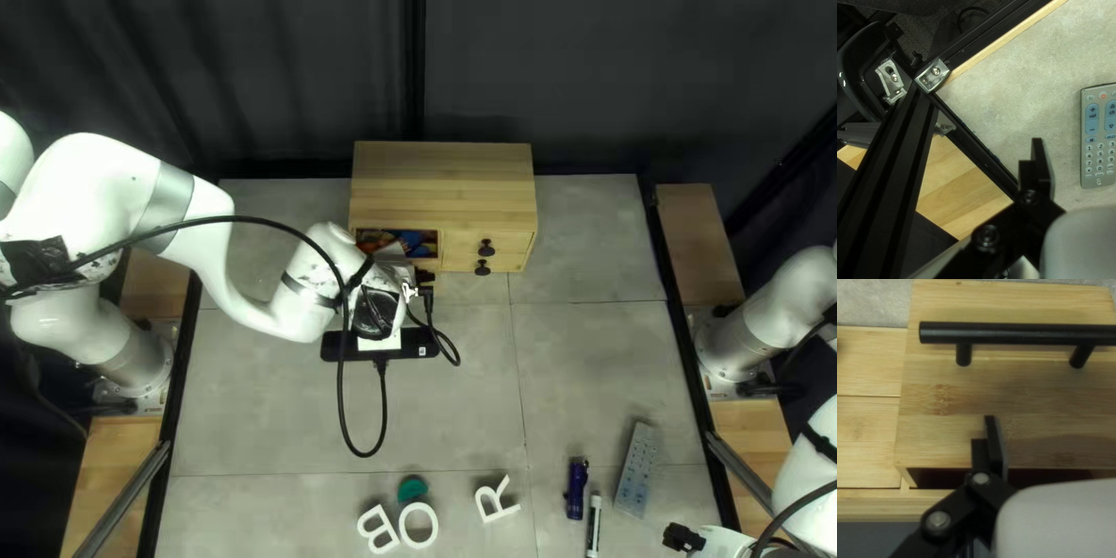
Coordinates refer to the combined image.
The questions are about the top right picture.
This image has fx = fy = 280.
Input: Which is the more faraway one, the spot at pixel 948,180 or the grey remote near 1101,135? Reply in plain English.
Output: It would be the spot at pixel 948,180.
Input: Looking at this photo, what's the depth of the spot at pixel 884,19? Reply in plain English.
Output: About 106.6 centimetres.
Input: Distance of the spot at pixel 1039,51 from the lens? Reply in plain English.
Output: It's 28.4 centimetres away.
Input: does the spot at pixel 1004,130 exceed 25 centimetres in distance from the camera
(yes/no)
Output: yes
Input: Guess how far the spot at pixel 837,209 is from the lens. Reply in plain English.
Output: It's about 16.5 centimetres away.
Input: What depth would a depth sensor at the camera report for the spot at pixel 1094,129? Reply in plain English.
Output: It's roughly 31.6 centimetres from the lens.
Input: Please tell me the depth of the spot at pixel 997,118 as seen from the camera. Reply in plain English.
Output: Roughly 33.3 centimetres.
